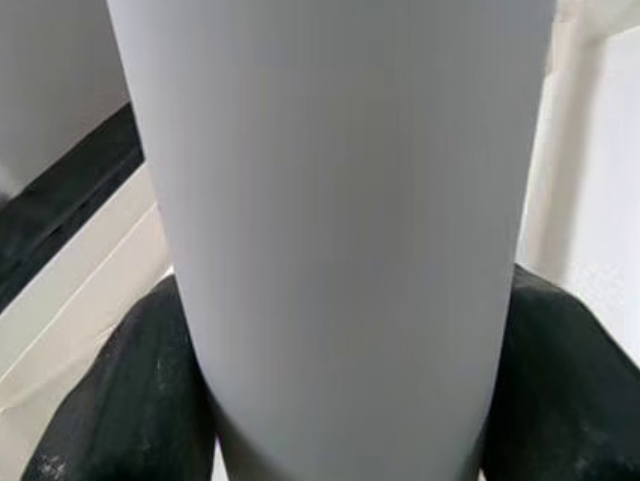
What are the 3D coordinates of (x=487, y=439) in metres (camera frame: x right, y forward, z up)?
(0.020, 0.074, -0.024)

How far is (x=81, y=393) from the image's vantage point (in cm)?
6.3

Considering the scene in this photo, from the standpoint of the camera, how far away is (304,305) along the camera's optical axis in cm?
5.6

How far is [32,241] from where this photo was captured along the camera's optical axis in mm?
505

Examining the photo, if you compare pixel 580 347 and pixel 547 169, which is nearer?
pixel 580 347

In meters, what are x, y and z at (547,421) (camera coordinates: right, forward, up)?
(0.023, 0.062, -0.018)

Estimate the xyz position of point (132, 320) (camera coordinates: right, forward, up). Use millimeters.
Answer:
(-22, 71, -10)

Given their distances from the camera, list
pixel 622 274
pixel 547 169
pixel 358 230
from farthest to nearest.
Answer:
pixel 547 169, pixel 622 274, pixel 358 230

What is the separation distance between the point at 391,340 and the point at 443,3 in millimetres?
30

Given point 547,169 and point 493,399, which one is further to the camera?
point 547,169

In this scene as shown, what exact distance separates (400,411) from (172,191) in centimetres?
3.1

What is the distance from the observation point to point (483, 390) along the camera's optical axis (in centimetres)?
6.6

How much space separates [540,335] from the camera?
6.8 centimetres

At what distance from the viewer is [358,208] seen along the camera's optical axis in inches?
2.06

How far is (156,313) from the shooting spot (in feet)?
0.232

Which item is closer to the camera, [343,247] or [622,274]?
[343,247]

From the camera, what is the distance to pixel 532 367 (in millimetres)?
66

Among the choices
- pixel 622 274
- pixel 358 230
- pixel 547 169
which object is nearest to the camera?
pixel 358 230

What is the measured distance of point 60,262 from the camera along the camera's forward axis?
410 millimetres

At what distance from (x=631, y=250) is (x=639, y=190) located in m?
0.040

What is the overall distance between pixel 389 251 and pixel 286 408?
0.066 ft
